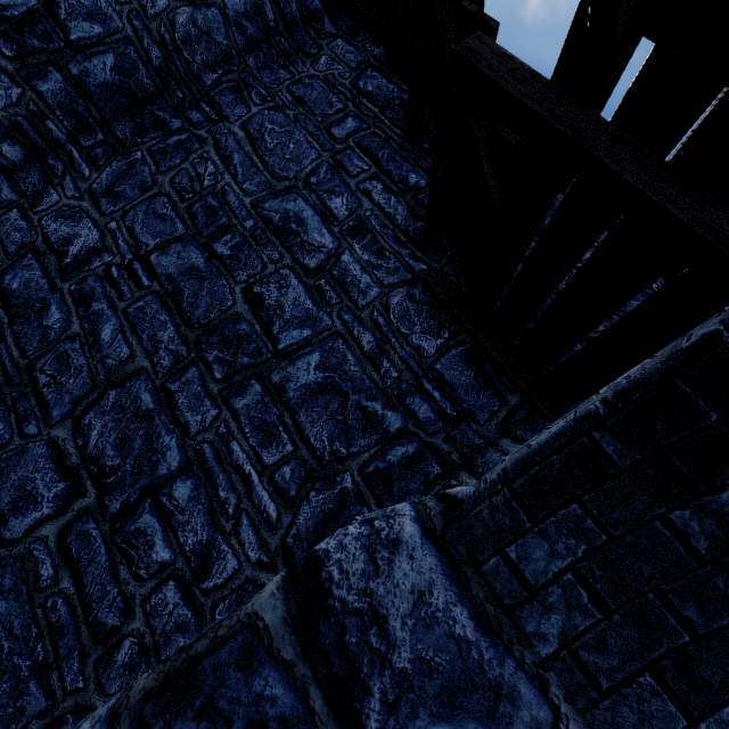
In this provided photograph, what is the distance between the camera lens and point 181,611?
280 centimetres

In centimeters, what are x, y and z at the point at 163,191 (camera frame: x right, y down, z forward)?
(-236, -203, 428)

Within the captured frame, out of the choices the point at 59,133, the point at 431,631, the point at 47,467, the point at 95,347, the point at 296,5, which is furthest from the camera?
the point at 296,5

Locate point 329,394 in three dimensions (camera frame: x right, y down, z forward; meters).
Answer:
(-0.31, 0.27, 3.29)

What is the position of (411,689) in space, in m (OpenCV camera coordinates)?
(0.16, 1.10, 1.23)

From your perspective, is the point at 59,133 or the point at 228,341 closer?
the point at 228,341

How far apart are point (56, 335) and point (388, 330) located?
3390mm

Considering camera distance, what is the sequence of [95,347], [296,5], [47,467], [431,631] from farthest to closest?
1. [296,5]
2. [95,347]
3. [47,467]
4. [431,631]

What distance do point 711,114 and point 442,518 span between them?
1.57 meters

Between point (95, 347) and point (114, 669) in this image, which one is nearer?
point (114, 669)

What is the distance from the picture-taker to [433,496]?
154 cm

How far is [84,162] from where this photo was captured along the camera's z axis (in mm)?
4547

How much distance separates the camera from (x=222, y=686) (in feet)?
4.21

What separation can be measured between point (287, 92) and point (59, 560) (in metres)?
5.60

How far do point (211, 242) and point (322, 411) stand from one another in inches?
90.9

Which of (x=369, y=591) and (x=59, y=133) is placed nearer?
(x=369, y=591)

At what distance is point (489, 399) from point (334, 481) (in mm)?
1500

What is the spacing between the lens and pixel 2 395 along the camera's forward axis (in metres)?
3.54

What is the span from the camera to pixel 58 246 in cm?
412

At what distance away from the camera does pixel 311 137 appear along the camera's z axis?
4.40 m

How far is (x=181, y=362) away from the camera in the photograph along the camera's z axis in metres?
3.51

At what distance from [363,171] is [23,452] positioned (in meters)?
4.40

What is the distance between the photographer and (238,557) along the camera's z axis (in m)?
2.89
